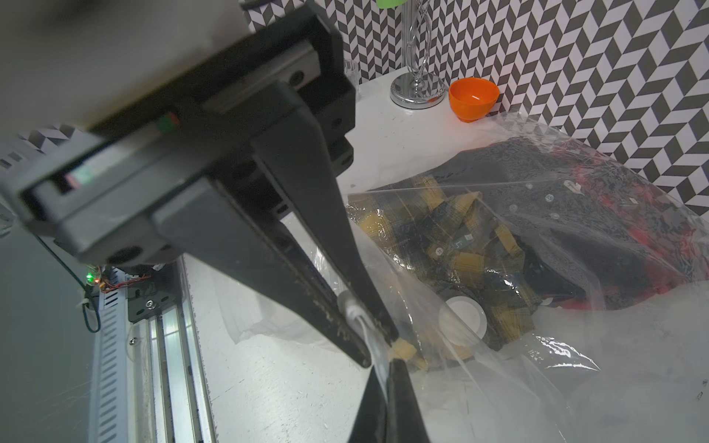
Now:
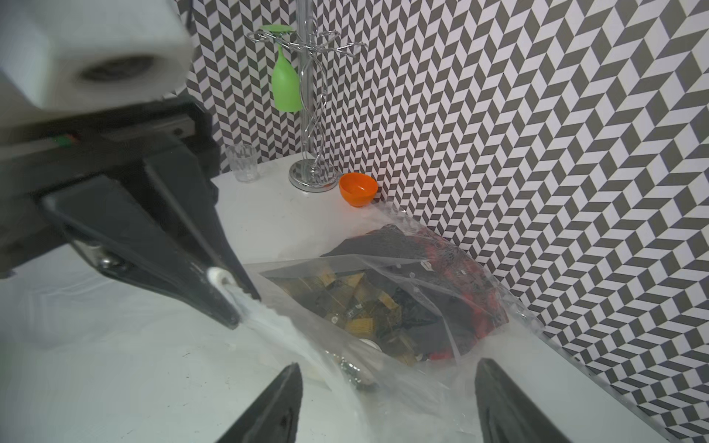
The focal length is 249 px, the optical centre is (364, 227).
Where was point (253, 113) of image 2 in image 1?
[353, 23]
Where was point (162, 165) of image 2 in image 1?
moved
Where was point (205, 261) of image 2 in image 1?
moved
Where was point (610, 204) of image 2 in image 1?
out of view
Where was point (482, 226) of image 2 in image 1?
[684, 125]
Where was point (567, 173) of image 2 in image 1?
out of view
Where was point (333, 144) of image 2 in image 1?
[440, 49]
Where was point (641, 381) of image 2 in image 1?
out of view
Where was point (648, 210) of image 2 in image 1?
out of view
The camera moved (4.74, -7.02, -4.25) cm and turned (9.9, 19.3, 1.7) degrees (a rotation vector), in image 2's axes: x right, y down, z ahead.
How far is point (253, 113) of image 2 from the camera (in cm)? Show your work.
Same point in image 1: (353, 23)
Lens distortion: small, but non-square pixels can throw off triangulation
Depth by eye: about 68.7 cm
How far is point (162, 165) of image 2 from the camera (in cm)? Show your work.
Same point in image 1: it moved, so can't triangulate
Depth by eye: about 11.2 cm
